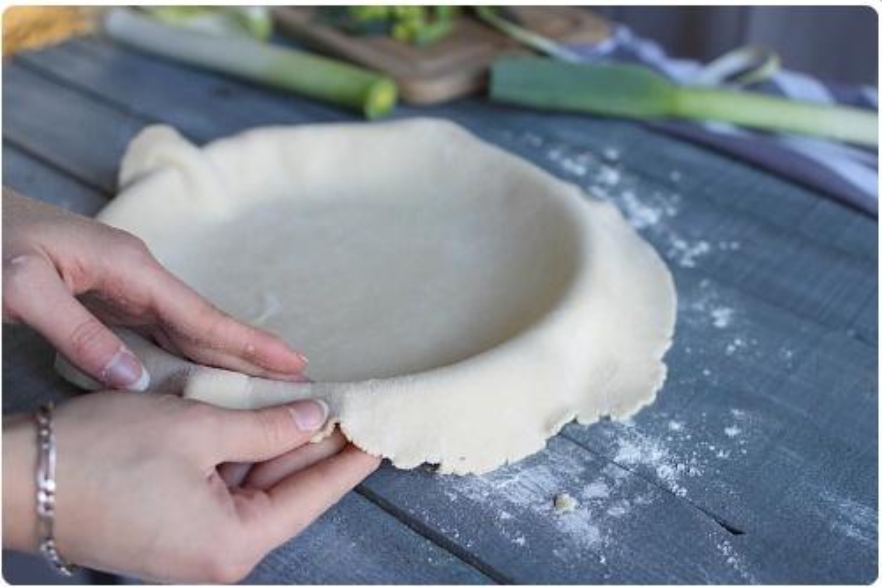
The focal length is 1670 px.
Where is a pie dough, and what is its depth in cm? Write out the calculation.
Position in the image: (408, 282)
Endpoints: (117, 198), (662, 356)
Apparent size = sqrt((662 - 117)**2 + (356 - 198)**2) = 567 px
Physical size ~ 32.8 cm
Distance from the camera = focal length * physical size / apparent size = 1670 * 32.8 / 567 = 96.6 cm
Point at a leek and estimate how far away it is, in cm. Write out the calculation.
Position in the image: (258, 62)
Endpoints: (103, 23), (396, 97)
Apparent size = sqrt((396 - 103)**2 + (97 - 23)**2) = 302 px
Physical size ~ 21.9 cm
Distance from the camera = focal length * physical size / apparent size = 1670 * 21.9 / 302 = 121.1 cm
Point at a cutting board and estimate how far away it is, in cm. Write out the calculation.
Position in the image: (447, 53)
Endpoints: (284, 32), (609, 32)
Apparent size = 609 - 284 = 325 px
Physical size ~ 24.0 cm
Distance from the camera = focal length * physical size / apparent size = 1670 * 24.0 / 325 = 123.3 cm
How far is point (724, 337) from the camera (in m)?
0.950
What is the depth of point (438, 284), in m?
0.961
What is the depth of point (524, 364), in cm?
86.7
